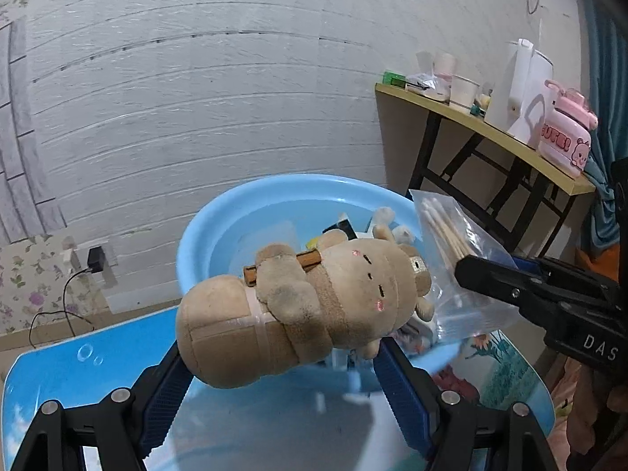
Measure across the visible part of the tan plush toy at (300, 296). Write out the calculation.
Actual span ~ 4.2 cm
Opposite edges: (290, 248), (315, 362)
Span in pixels = sqrt((315 - 290)**2 + (362 - 248)**2) = 117 px
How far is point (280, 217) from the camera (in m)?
0.304
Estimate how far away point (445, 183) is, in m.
0.673
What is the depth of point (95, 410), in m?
0.062
